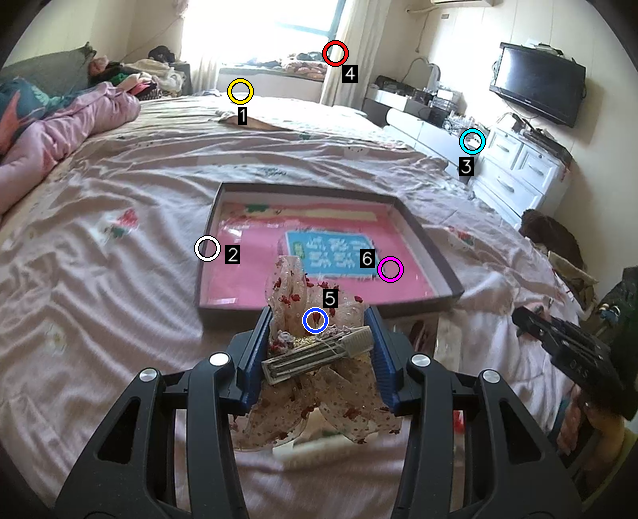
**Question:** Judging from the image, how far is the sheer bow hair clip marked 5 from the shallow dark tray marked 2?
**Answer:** I get 176 millimeters.

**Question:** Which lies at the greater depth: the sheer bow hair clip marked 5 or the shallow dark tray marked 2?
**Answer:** It would be the shallow dark tray.

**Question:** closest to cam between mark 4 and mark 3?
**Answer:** Mark 3 sits closer.

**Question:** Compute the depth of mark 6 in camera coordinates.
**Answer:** 325 millimeters or so.

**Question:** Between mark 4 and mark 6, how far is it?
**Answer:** 2802 millimeters

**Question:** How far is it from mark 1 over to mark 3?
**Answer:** Estimated: 2347 millimeters.

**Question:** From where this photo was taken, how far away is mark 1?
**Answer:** Depth: 2185 millimeters.

